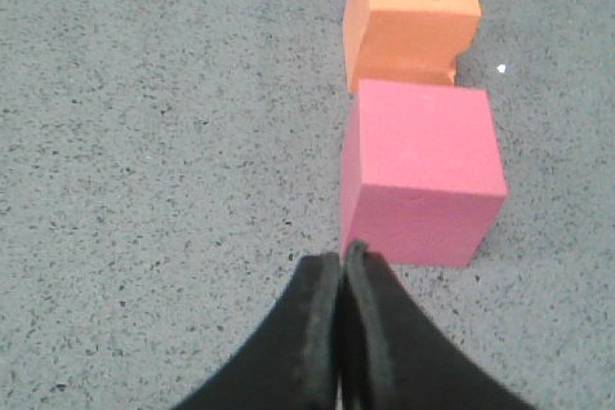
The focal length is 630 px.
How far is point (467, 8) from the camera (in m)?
0.322
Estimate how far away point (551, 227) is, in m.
0.318
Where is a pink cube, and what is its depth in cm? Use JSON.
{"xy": [423, 181], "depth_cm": 25.0}
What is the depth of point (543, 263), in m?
0.304
